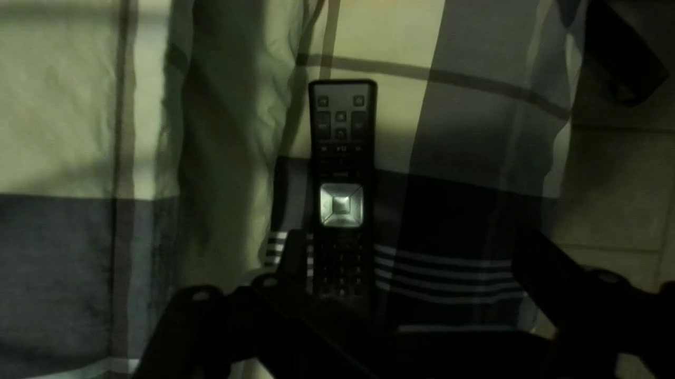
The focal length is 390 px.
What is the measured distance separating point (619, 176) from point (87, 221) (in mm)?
1100

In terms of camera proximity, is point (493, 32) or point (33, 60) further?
point (493, 32)

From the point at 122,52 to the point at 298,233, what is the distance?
3.43 inches

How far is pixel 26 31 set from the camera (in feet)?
0.367

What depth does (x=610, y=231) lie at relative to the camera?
946 millimetres

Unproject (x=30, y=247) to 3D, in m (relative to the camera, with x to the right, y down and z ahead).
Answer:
(-0.096, 0.018, 0.121)

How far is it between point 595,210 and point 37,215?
43.10 inches

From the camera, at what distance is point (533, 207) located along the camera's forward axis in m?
0.330

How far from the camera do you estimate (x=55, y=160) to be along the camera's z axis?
0.399 ft

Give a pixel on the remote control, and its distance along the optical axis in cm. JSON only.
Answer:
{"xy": [341, 157], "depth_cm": 29.0}

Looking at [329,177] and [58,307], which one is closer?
[58,307]

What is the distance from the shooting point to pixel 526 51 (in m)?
0.284

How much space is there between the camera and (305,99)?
290mm

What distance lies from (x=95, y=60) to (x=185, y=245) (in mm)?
135

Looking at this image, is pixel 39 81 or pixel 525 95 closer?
pixel 39 81

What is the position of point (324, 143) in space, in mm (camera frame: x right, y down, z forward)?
(-11, -36, 289)

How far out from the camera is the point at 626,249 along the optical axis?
0.947 metres

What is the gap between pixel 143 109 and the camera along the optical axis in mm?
131
